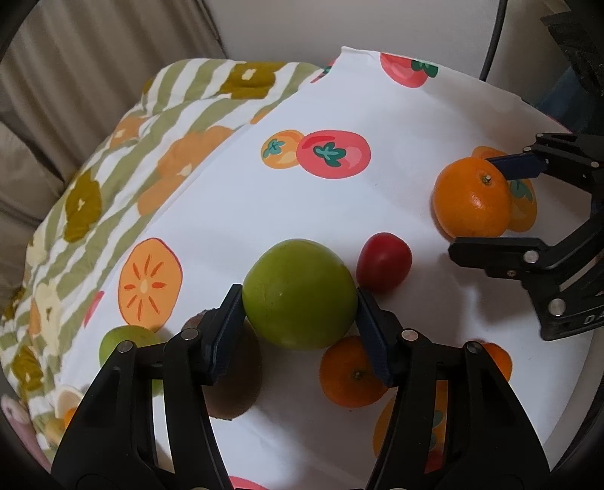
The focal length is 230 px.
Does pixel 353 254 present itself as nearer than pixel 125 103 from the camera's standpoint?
Yes

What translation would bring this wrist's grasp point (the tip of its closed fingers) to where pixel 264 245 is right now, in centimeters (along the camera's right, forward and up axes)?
(-2.4, 2.8, 2.5)

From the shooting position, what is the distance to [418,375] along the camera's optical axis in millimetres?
51

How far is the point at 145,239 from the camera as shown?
0.184m

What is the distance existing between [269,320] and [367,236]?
8.9 centimetres

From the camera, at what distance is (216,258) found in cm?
16.1

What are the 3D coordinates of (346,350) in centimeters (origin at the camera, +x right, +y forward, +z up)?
(2.2, 9.9, -5.7)

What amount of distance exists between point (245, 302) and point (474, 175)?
5.51 inches

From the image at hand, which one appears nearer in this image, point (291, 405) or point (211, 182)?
point (291, 405)

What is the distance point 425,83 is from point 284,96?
0.395 metres

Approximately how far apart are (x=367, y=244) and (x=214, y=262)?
10.6 centimetres

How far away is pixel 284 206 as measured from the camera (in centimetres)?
17.0

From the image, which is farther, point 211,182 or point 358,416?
point 211,182

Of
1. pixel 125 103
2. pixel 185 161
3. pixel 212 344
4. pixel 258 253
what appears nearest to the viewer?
pixel 212 344

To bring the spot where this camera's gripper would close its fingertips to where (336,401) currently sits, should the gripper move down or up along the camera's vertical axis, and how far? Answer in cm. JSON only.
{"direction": "down", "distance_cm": 4.8}

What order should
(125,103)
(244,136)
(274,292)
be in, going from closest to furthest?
1. (274,292)
2. (244,136)
3. (125,103)

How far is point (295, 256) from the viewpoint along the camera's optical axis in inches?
3.88

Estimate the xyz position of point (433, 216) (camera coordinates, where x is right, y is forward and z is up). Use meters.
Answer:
(0.094, 0.146, 0.011)

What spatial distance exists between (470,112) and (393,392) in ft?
0.826

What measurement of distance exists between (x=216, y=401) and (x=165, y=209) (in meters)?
0.180

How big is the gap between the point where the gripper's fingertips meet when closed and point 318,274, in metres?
0.041

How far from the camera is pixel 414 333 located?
0.227 feet

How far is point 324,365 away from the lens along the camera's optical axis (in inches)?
3.95

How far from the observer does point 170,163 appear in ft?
1.603

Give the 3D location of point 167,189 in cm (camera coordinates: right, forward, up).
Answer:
(-29.5, 45.1, 9.2)

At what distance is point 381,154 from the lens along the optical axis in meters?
0.176

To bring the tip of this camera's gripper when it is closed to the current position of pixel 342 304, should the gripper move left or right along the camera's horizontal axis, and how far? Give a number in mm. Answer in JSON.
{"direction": "right", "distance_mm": 18}
